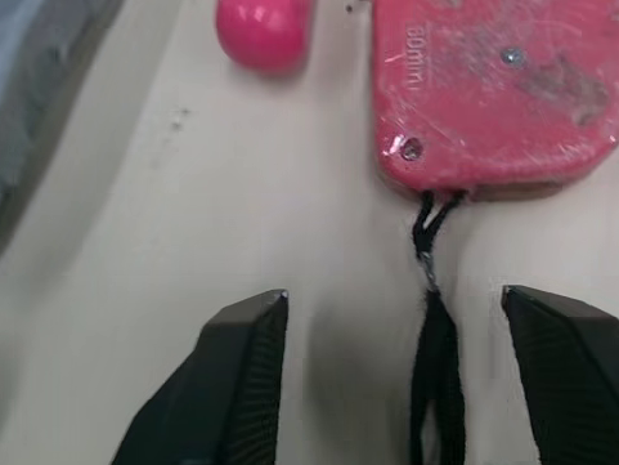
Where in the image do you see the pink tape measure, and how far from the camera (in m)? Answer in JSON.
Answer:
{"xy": [506, 68], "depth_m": 0.112}

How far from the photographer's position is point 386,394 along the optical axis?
105 mm

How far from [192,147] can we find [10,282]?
54 millimetres

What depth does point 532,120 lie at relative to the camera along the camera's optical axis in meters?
0.108

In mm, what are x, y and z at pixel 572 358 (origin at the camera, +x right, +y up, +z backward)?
(40, -19, -73)

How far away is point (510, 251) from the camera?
0.369 ft

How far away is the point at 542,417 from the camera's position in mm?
90

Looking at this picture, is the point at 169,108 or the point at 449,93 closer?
the point at 449,93

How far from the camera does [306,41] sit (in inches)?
5.42

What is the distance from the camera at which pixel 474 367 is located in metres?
0.104

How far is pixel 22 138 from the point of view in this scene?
0.124 meters

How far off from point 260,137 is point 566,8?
0.079m

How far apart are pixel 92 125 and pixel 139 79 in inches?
0.71

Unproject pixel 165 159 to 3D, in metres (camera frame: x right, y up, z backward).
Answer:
(-0.037, 0.019, -0.133)

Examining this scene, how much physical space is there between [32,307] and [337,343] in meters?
0.074

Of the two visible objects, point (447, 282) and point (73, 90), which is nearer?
point (447, 282)

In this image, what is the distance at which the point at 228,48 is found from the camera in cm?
12.4
